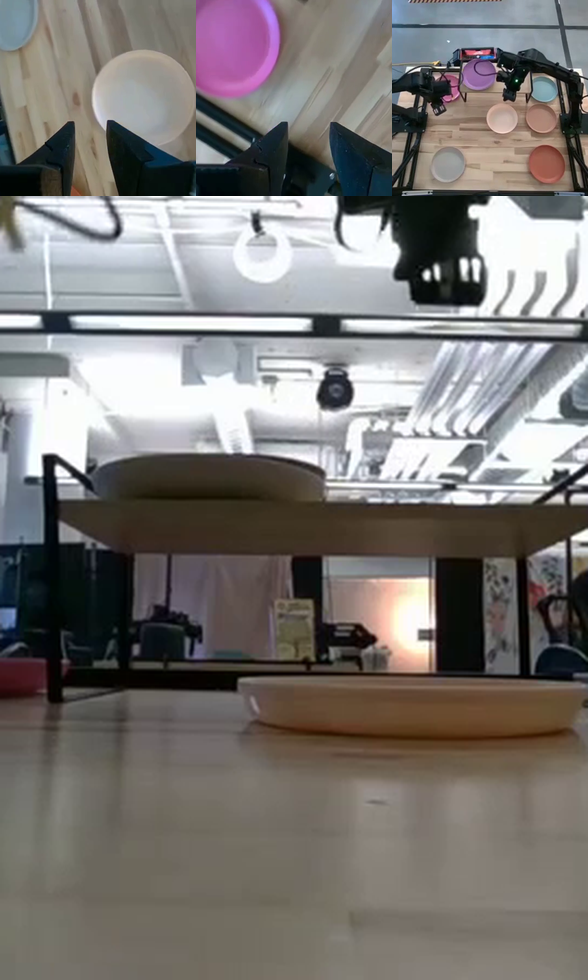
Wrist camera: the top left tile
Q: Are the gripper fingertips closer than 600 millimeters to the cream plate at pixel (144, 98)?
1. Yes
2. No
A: 1
